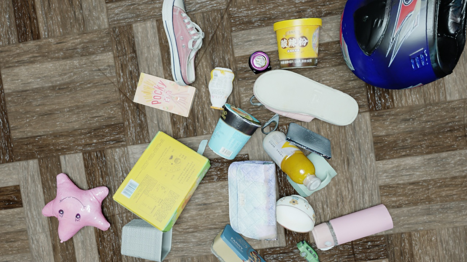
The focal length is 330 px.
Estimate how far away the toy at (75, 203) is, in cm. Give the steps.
Opposite edges: (62, 173), (62, 242)
Real span: about 19.1 cm
Span in the image = 242 - 173 = 69 px
Distance from the camera = focal length * real span / span in the image = 330 * 19.1 / 69 = 91.3 cm
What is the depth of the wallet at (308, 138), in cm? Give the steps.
Opposite edges: (287, 131), (331, 151)
Real span: about 12.4 cm
Span in the image = sqrt((331 - 287)^2 + (151 - 131)^2) = 48 px
Distance from the camera = focal length * real span / span in the image = 330 * 12.4 / 48 = 85.2 cm
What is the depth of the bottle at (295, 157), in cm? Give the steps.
Opposite edges: (266, 134), (318, 187)
Real span: about 18.3 cm
Span in the image = sqrt((318 - 266)^2 + (187 - 134)^2) = 74 px
Distance from the camera = focal length * real span / span in the image = 330 * 18.3 / 74 = 81.6 cm
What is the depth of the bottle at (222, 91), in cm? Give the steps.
Opposite edges: (223, 67), (216, 109)
Real span: about 11.2 cm
Span in the image = sqrt((223 - 216)^2 + (109 - 67)^2) = 43 px
Distance from the camera = focal length * real span / span in the image = 330 * 11.2 / 43 = 86.0 cm
